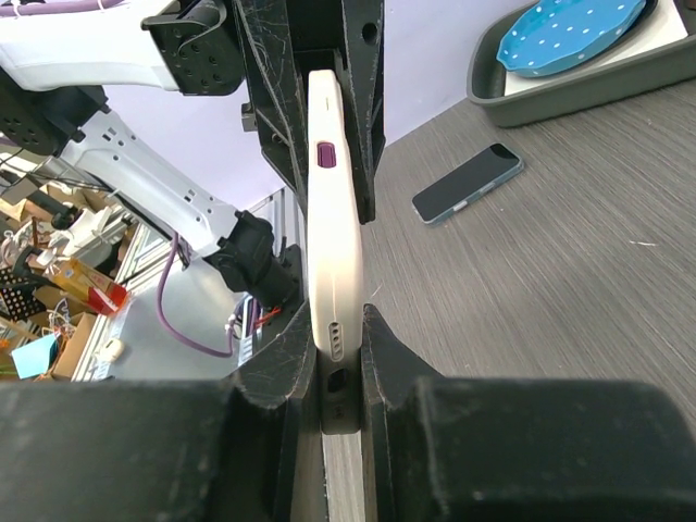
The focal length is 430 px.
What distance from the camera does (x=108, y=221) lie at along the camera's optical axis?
1369 millimetres

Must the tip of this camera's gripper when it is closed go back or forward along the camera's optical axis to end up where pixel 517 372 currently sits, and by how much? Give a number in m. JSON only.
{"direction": "forward", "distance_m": 0.239}

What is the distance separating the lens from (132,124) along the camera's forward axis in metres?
0.762

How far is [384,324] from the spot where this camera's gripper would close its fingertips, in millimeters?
34

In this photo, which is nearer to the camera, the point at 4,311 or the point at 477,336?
the point at 477,336

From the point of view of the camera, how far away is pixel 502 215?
51.7 centimetres

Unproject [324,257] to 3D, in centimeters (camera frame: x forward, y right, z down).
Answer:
(9.1, -0.5, -0.1)

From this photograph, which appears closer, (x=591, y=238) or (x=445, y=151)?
(x=591, y=238)

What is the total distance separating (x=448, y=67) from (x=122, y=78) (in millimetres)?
582

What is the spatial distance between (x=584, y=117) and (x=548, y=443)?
61.9cm

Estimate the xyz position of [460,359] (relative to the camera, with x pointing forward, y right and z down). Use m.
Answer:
(0.428, 0.112, 0.099)

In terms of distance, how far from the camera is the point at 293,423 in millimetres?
57

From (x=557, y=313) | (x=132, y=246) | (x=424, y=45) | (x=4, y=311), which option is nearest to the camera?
(x=557, y=313)

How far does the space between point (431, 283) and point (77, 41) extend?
1.351ft

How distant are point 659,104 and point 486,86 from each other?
232mm

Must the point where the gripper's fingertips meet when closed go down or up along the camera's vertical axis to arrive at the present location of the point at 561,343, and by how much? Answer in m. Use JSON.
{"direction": "down", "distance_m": 0.057}

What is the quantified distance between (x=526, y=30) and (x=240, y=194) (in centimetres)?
59.5

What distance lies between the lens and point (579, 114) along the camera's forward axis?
0.552 m

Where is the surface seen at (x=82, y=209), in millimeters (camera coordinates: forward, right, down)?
(1391, -882, -169)

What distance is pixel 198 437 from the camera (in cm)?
3.2

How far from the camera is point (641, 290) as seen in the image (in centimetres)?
37.4

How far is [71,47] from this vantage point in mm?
338

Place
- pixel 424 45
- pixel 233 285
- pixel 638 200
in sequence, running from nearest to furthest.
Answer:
pixel 638 200 → pixel 233 285 → pixel 424 45

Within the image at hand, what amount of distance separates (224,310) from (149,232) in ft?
1.922

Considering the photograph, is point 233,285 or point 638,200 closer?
point 638,200

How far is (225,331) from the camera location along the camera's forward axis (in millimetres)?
678

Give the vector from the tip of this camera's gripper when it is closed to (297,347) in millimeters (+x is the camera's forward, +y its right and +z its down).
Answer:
(-50, -9, 2)
